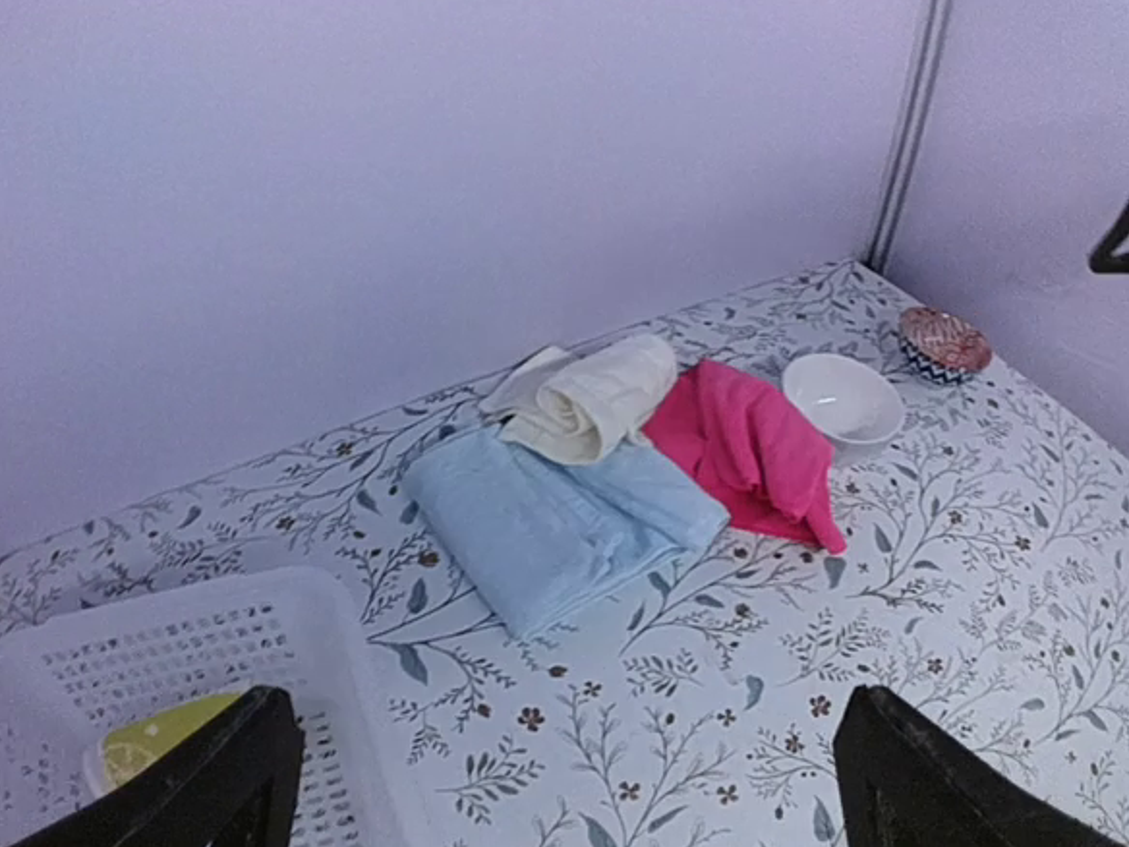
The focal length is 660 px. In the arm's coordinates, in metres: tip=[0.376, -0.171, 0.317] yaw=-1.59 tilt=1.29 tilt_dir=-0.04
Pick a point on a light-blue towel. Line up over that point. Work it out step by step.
Light-blue towel: pixel (548, 534)
Spot straight below the gripper: below the image
Error right in the image ≈ 0.005 m
Error up in the image ≈ 0.256 m
Image right, in the arm's axes = (cos(yaw), sin(yaw)) = (cos(-1.59), sin(-1.59)) = (-0.019, -1.000)
Image up, in the arm's axes = (-sin(yaw), cos(yaw)) = (1.000, -0.019)
Move = error right * image right + error up * image up = 0.005 * (-0.019, -1.000) + 0.256 * (1.000, -0.019) = (0.256, -0.010) m
Goal = tip + move = (0.376, -0.171) + (0.256, -0.010) = (0.632, -0.181) m
Length of the move = sqrt(0.256^2 + (-0.010)^2) = 0.256 m
Lined up before moving (within 0.02 m)? 0.256 >= 0.02, so no
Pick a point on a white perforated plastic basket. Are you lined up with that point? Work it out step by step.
White perforated plastic basket: pixel (84, 673)
Spot straight below the gripper: below the image
Error right in the image ≈ -0.286 m
Error up in the image ≈ 0.083 m
Image right, in the arm's axes = (cos(yaw), sin(yaw)) = (cos(-1.59), sin(-1.59)) = (-0.019, -1.000)
Image up, in the arm's axes = (-sin(yaw), cos(yaw)) = (1.000, -0.019)
Move = error right * image right + error up * image up = -0.286 * (-0.019, -1.000) + 0.083 * (1.000, -0.019) = (0.088, 0.284) m
Goal = tip + move = (0.376, -0.171) + (0.088, 0.284) = (0.464, 0.113) m
Length of the move = sqrt(0.088^2 + 0.284^2) = 0.297 m
Lined up (within 0.02 m)? 0.297 >= 0.02, so no
